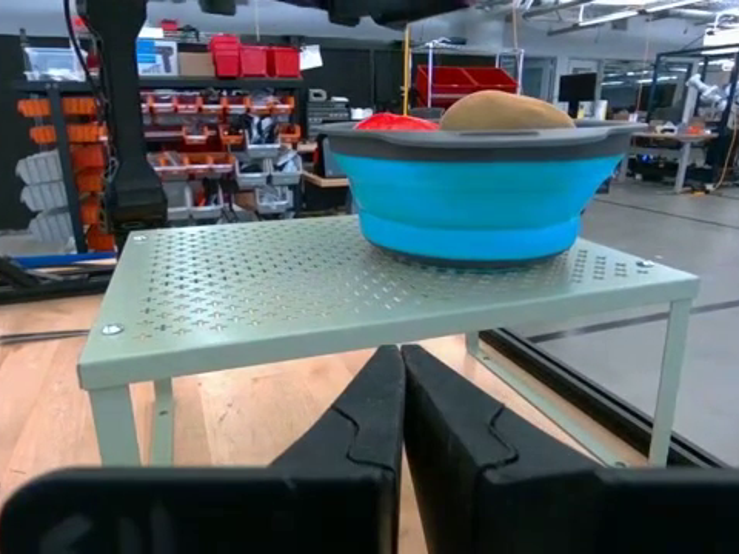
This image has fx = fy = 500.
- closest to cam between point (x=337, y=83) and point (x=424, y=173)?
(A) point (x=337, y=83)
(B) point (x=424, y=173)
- (B)
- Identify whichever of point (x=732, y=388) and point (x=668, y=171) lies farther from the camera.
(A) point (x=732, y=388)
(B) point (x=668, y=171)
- (B)
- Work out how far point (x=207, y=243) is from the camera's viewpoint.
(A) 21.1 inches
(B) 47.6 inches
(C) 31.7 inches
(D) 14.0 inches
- (D)
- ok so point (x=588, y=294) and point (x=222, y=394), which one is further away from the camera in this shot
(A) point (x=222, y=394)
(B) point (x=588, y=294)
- (A)
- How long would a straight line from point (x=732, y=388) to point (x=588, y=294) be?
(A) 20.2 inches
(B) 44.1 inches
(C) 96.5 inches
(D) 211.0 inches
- (C)
